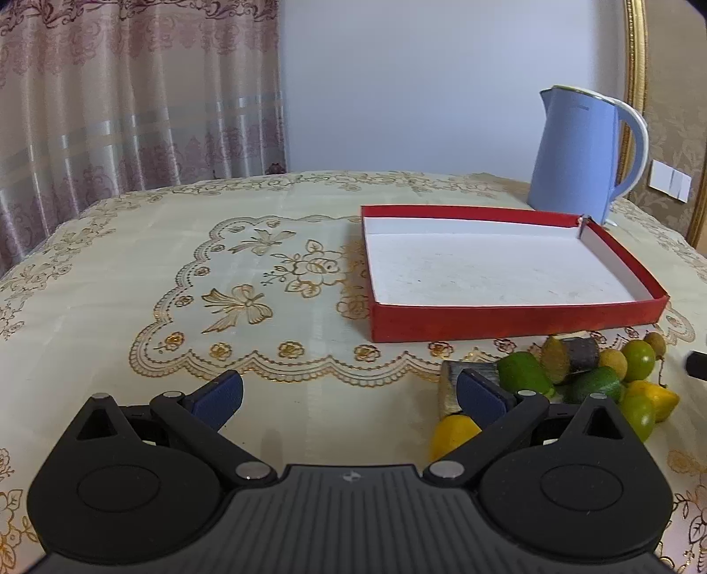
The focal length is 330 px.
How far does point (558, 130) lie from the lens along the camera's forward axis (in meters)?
0.403

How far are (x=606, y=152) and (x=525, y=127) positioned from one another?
2.037ft

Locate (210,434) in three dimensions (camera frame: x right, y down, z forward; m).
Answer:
(-0.035, 0.035, 0.072)

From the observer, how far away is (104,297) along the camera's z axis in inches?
10.82

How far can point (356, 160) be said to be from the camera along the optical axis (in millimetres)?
1201

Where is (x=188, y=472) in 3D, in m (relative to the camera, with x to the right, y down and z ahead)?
(-0.034, 0.037, 0.055)

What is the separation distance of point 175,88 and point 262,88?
45.5 centimetres

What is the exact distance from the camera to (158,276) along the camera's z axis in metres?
0.307

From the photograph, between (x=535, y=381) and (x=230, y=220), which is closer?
(x=535, y=381)

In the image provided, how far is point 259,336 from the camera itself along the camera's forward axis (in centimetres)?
23.7

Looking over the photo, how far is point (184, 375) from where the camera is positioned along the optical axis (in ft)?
0.665

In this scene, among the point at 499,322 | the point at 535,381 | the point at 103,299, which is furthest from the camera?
the point at 103,299

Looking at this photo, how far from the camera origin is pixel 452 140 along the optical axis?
3.335 feet

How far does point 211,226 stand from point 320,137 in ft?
3.110

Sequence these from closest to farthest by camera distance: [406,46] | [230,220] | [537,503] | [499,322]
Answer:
[537,503]
[499,322]
[230,220]
[406,46]

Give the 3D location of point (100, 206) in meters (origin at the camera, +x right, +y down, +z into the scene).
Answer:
(-0.517, -0.179, 0.520)

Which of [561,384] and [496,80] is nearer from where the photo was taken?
[561,384]

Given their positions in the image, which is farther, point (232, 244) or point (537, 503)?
point (232, 244)

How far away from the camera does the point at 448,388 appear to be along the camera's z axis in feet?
0.553

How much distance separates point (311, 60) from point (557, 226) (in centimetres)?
111.2

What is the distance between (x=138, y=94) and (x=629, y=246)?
3.930ft

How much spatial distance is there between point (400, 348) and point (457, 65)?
1.058 metres

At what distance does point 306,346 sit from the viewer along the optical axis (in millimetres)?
231
